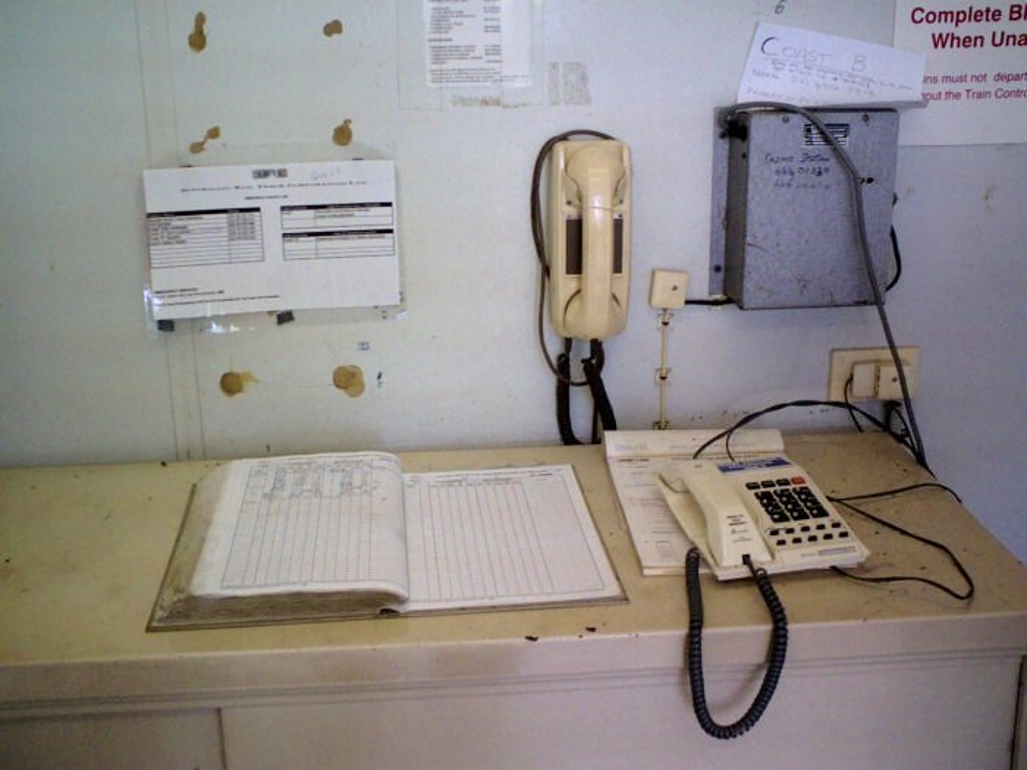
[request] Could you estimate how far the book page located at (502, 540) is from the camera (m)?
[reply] Roughly 1.77 meters.
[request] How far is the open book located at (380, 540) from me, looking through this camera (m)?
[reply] 1.71 meters or so.
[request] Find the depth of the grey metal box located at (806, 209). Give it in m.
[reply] Maybe 1.94 meters.
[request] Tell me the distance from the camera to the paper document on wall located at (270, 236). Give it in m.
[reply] Estimated at 1.96 meters.
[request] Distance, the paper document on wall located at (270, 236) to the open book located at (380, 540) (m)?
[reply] I get 0.48 meters.
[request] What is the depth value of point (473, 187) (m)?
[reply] I'd estimate 1.97 meters.
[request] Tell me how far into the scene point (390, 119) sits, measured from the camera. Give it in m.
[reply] The depth is 1.94 meters.
